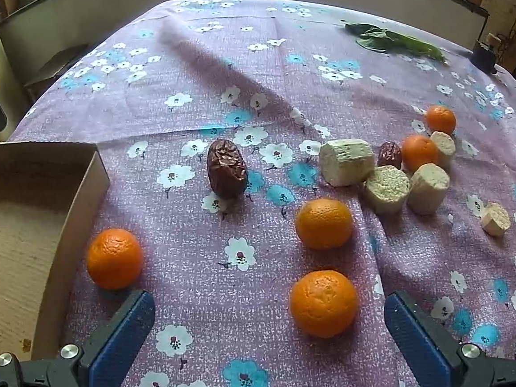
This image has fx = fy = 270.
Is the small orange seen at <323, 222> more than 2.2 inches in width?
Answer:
no
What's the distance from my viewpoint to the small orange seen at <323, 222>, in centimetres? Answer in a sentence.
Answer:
The z-distance from the camera to the small orange seen at <323, 222> is 14.7 centimetres.
